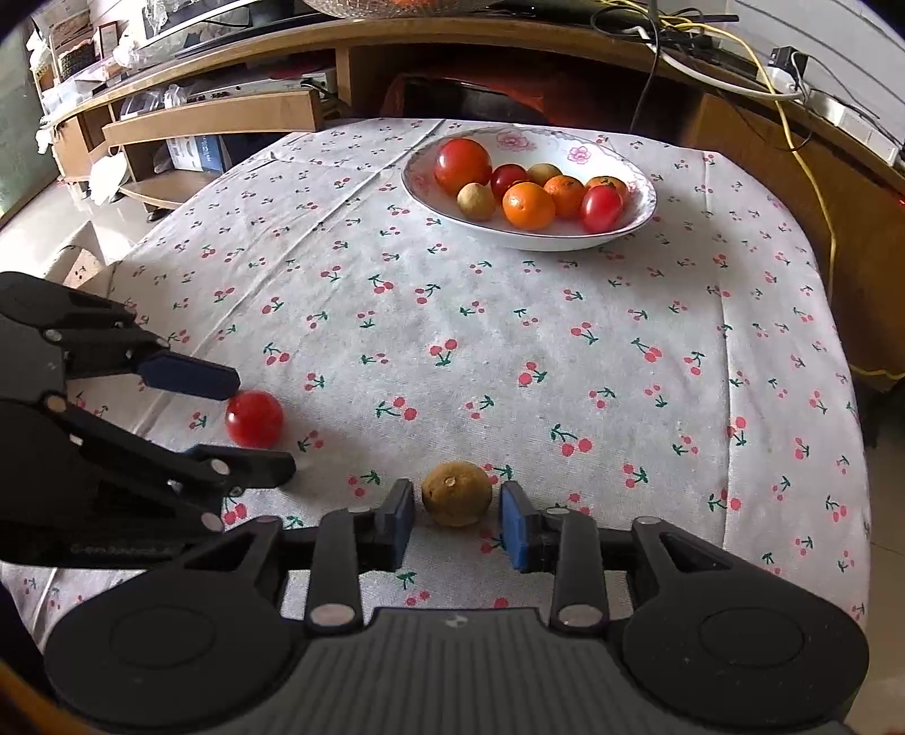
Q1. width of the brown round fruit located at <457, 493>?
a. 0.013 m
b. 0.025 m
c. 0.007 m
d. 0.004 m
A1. b.

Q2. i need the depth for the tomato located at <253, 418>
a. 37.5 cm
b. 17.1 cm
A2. b.

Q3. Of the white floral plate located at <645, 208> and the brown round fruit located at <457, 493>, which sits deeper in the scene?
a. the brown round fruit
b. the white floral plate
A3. b.

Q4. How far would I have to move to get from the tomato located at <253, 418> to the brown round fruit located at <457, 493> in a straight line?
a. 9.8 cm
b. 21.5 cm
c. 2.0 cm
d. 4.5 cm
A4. a.

